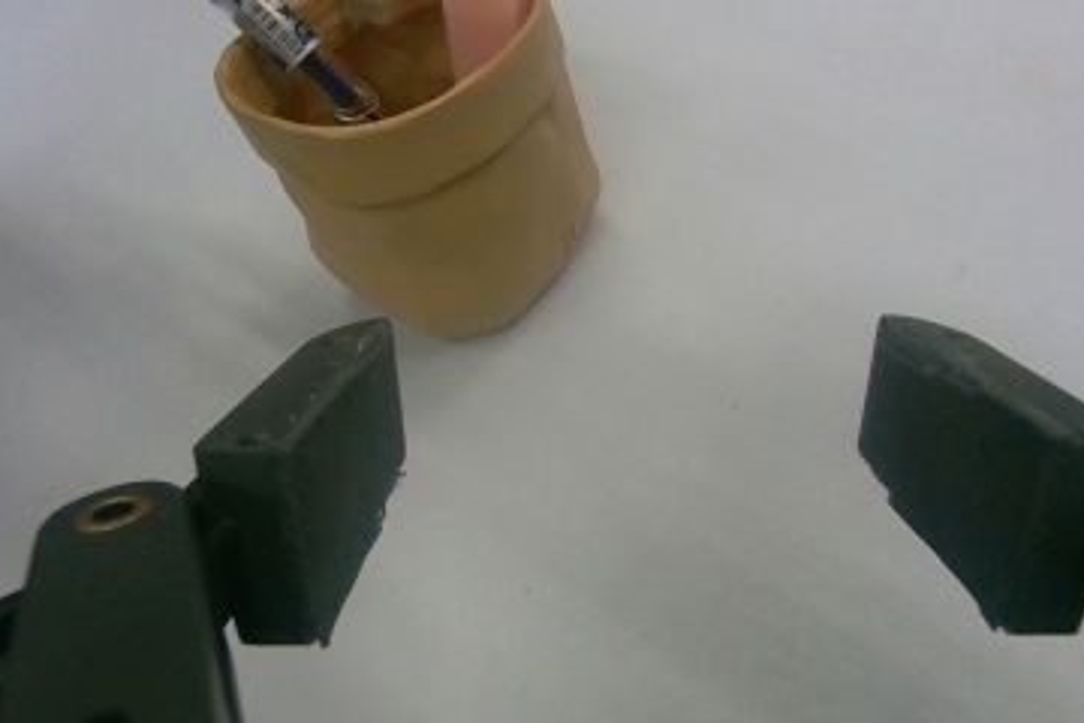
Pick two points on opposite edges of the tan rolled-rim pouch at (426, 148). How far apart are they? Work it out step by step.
Physical size: about 7.2 cm
Edge pixels: (307, 222), (564, 65)
Size in pixels = sqrt((564 - 307)^2 + (222 - 65)^2) = 301 px
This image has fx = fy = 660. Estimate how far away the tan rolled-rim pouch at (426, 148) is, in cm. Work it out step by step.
Depth = focal length * physical size / size in pixels = 660 * 7.2 / 301 = 15.8 cm
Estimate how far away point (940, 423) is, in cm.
8.3
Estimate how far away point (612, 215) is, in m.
0.213
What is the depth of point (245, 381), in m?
0.191
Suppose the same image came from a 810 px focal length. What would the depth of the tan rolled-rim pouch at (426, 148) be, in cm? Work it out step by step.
Depth = focal length * physical size / size in pixels = 810 * 7.2 / 301 = 19.4 cm
